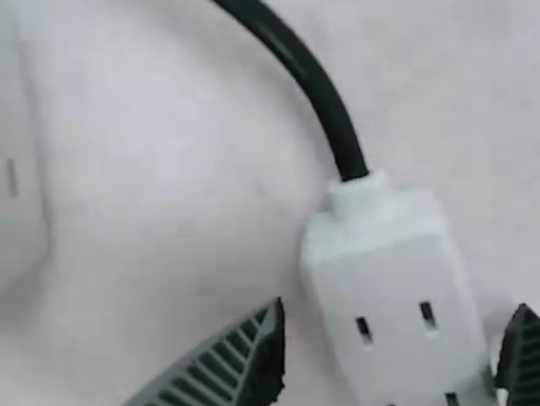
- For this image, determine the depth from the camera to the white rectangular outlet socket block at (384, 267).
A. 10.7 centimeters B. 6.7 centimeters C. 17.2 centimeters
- A.
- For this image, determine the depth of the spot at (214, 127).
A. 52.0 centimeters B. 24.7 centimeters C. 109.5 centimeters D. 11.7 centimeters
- D.
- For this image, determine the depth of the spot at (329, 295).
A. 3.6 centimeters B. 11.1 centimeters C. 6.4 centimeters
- B.
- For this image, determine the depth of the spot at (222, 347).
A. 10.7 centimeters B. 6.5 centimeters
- A.
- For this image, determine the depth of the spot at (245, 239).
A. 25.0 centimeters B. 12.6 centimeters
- B.
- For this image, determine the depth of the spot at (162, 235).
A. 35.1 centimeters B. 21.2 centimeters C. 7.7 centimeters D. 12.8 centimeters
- D.
